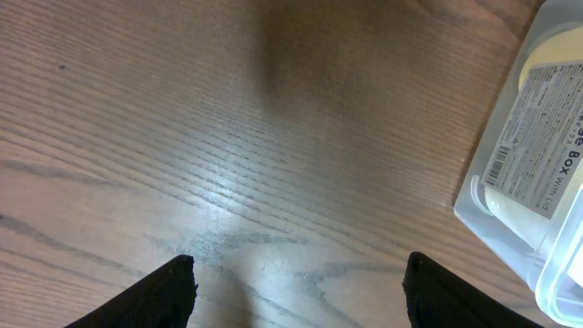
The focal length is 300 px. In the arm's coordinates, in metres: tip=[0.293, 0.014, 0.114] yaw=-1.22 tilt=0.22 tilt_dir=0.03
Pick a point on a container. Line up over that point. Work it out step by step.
Container: pixel (543, 268)
Spot straight below the gripper: (281, 169)
Gap right in the image ≈ 0.126 m
Gap up in the image ≈ -0.027 m
Image right, in the arm's axes = (cos(yaw), sin(yaw)) = (cos(-1.22), sin(-1.22)) = (0.344, -0.939)
Image up, in the arm's axes = (-sin(yaw), cos(yaw)) = (0.939, 0.344)
Move = gap right × image right + gap up × image up = 0.126 × (0.344, -0.939) + (-0.027) × (0.939, 0.344) = (0.018, -0.128) m
Target = tip + move = (0.293, 0.014) + (0.018, -0.128) = (0.311, -0.114) m
Length of the move = √(0.018² + (-0.128)²) = 0.129 m
Lined up already (within 0.02 m)? 0.129 ≥ 0.02, so no
